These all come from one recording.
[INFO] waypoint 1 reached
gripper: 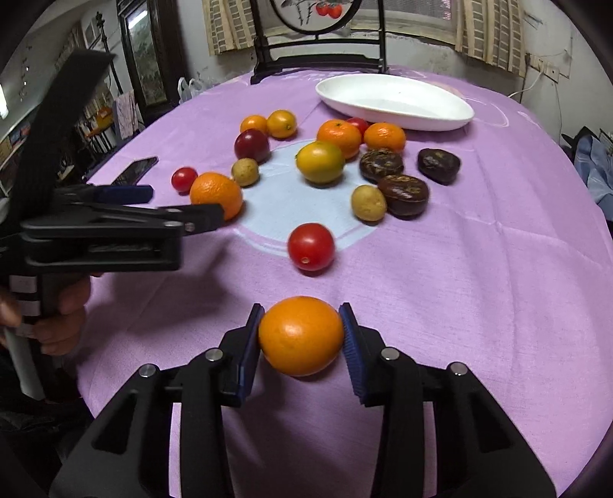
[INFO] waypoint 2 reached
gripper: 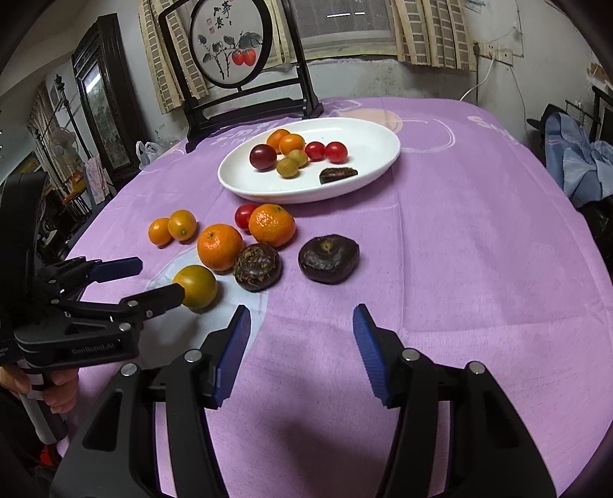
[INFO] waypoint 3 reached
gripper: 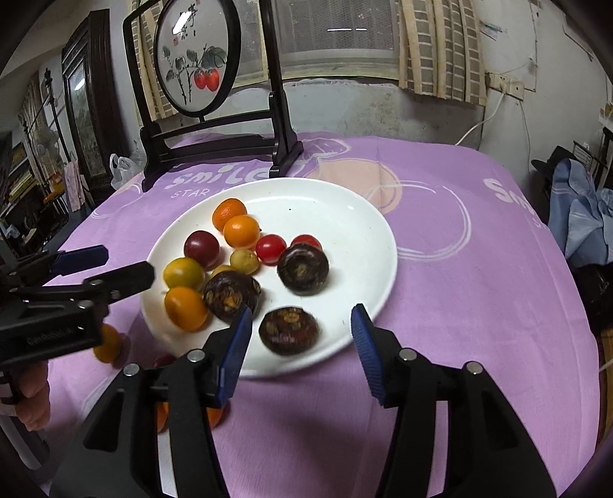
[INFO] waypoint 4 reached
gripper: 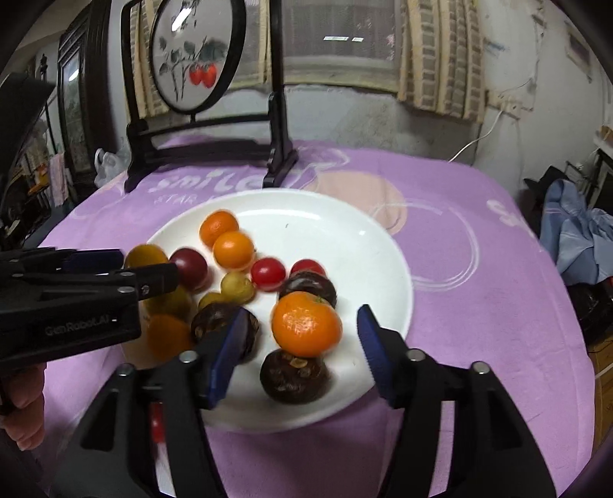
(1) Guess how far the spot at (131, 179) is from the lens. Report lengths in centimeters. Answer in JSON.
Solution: {"result_cm": 39.7}
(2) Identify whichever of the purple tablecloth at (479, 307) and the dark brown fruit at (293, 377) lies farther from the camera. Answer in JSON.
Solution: {"result": "purple tablecloth"}
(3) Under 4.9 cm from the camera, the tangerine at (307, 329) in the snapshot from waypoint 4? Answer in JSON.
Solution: {"result": false}
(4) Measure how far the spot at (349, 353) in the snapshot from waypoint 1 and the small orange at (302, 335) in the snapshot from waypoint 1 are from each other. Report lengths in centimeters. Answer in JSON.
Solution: {"result_cm": 2.0}
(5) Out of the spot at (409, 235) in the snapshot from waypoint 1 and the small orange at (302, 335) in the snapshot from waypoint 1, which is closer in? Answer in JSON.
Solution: {"result": "small orange at (302, 335) in the snapshot from waypoint 1"}
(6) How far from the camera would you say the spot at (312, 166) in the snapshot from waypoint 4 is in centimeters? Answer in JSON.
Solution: {"result_cm": 39.2}
